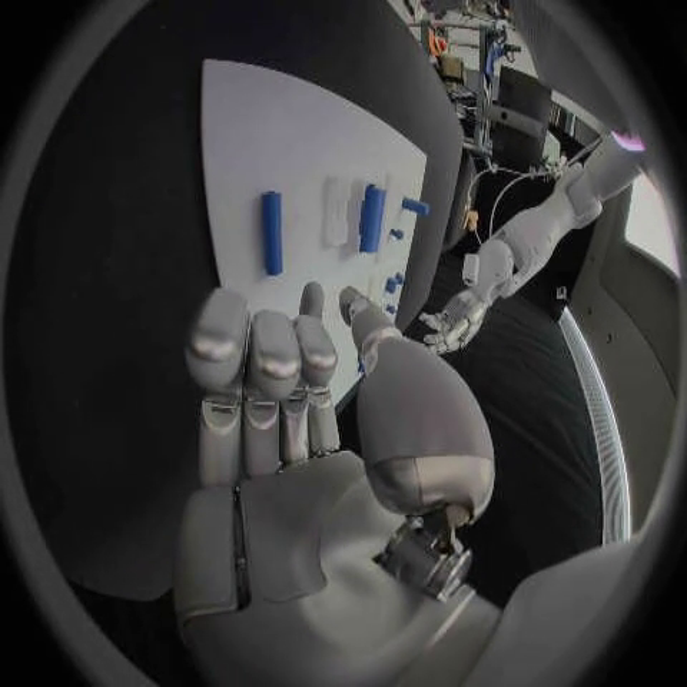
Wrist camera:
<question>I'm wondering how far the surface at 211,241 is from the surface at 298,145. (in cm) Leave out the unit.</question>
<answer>8.9</answer>
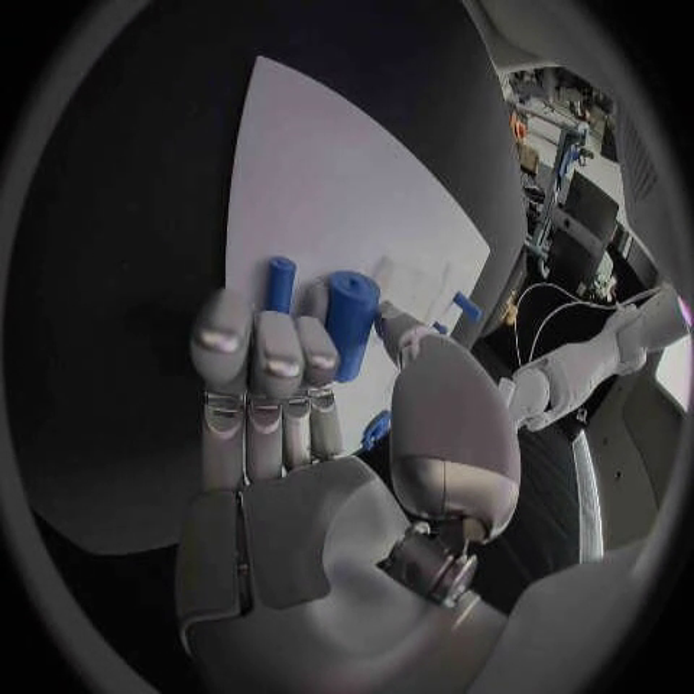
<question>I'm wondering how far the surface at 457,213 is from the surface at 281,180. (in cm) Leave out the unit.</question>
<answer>17.5</answer>
